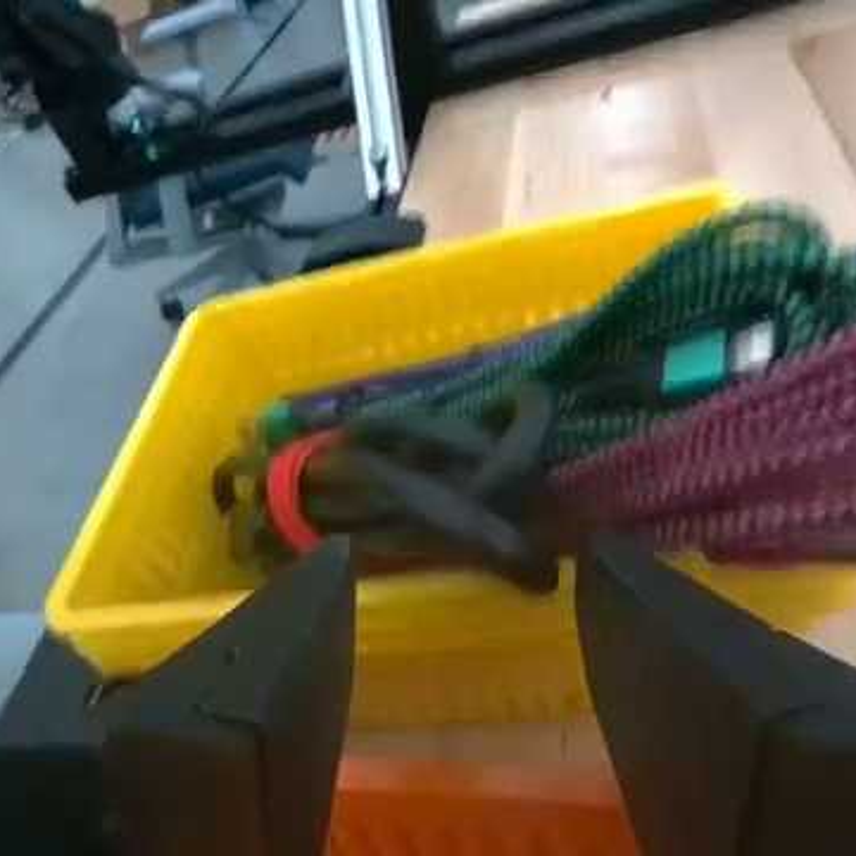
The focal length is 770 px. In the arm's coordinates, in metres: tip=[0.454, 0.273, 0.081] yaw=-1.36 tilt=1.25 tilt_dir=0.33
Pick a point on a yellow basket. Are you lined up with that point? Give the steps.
Yellow basket: at (467, 643)
Going straight down, the gripper lands at: (586, 815)
Offset right in the picture ~ -0.010 m
Offset up in the picture ~ 0.009 m
Picture right, in the arm's axes = (cos(yaw), sin(yaw)) = (cos(-1.36), sin(-1.36)) = (0.209, -0.978)
Picture up, in the arm's axes = (-sin(yaw), cos(yaw)) = (0.978, 0.209)
Move = offset right * picture right + offset up * picture up = -0.010 * (0.209, -0.978) + 0.009 * (0.978, 0.209) = (0.007, 0.012) m
Goal = tip + move = (0.454, 0.273) + (0.007, 0.012) = (0.461, 0.285) m
Length of the move = sqrt(0.007**2 + 0.012**2) = 0.014 m
Lined up (within 0.02 m)? 0.014 < 0.02, so yes
